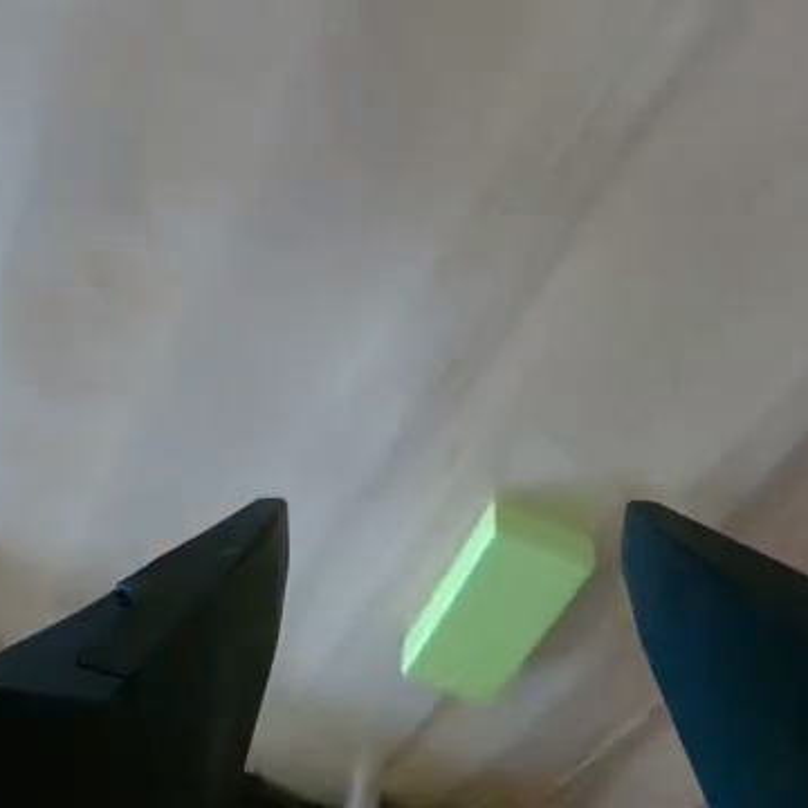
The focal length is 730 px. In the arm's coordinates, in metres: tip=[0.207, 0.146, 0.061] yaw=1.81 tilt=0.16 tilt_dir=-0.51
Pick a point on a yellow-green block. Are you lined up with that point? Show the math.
Yellow-green block: at (519, 571)
Spot straight below the gripper: (477, 366)
Gap right in the picture ≈ 0.013 m
Gap up in the picture ≈ -0.061 m
Picture right, in the arm's axes = (cos(yaw), sin(yaw)) = (cos(1.81), sin(1.81)) = (-0.237, 0.972)
Picture up, in the arm's axes = (-sin(yaw), cos(yaw)) = (-0.972, -0.237)
Move = gap right × picture right + gap up × picture up = 0.013 × (-0.237, 0.972) + (-0.061) × (-0.972, -0.237) = (0.056, 0.027) m
Target = tip + move = (0.207, 0.146) + (0.056, 0.027) = (0.263, 0.173) m
Distance to move = √(0.056² + 0.027²) = 0.062 m
Lined up (within 0.02 m)? 0.062 ≥ 0.02, so no
